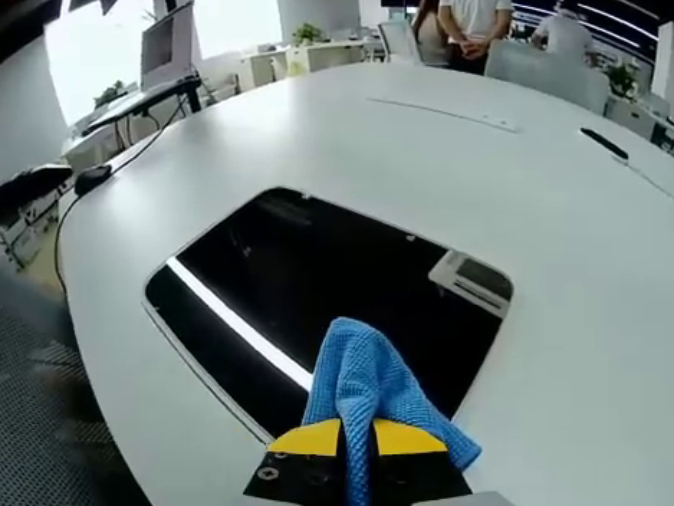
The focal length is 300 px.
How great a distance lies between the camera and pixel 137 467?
0.104 metres

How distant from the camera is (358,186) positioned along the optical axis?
273mm

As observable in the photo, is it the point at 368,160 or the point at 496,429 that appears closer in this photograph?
the point at 496,429

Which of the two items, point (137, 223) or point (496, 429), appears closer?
point (496, 429)

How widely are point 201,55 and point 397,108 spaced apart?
193.33 inches

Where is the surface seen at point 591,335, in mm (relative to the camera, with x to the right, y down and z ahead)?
(158, 46, 132)

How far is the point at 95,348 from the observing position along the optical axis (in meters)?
0.165

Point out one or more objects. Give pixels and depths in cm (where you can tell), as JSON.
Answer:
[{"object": "blue cloth", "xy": [367, 383], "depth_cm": 10.9}, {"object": "mirror", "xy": [295, 282]}, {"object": "worktop", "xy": [554, 181], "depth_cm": 26.8}]

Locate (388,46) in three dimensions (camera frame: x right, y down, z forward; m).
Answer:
(0.382, -1.590, 1.895)

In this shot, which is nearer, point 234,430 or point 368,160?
point 234,430

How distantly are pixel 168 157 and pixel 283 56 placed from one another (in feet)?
14.330

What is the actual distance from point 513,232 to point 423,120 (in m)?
0.282

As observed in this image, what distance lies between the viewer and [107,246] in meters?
0.265

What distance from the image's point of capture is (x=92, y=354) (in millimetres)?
162

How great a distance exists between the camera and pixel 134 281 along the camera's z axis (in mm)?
214

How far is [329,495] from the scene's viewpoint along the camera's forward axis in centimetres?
5.6

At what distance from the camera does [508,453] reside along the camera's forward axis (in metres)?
0.097

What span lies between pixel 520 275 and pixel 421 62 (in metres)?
2.059
